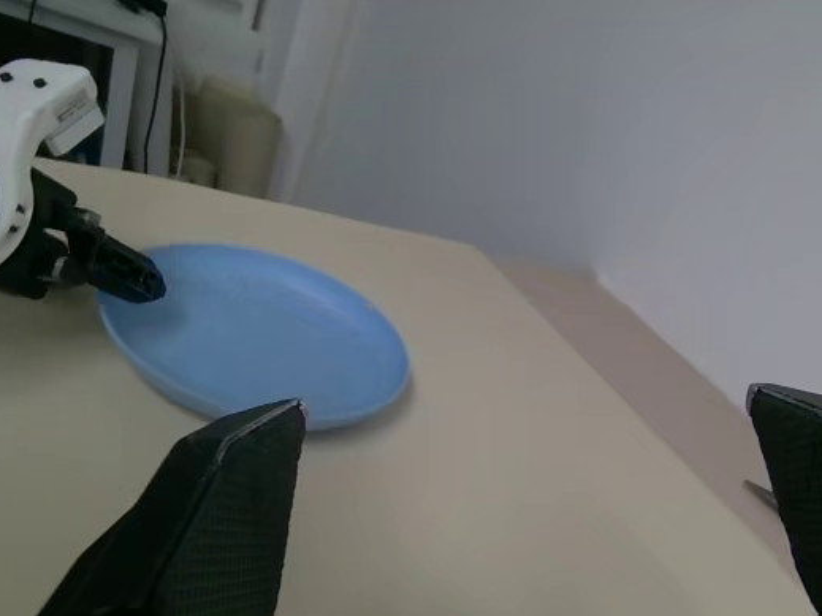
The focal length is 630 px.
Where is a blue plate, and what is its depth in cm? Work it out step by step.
Pixel: (254, 328)
Edge pixels: (104, 317), (406, 354)
Size in pixels = sqrt((406 - 104)**2 + (354 - 317)**2) = 304 px
True size ~ 18.8 cm
Distance = focal length * true size / size in pixels = 630 * 18.8 / 304 = 39.0 cm
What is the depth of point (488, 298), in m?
0.633
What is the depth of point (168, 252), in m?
0.414
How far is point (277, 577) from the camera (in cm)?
8.6
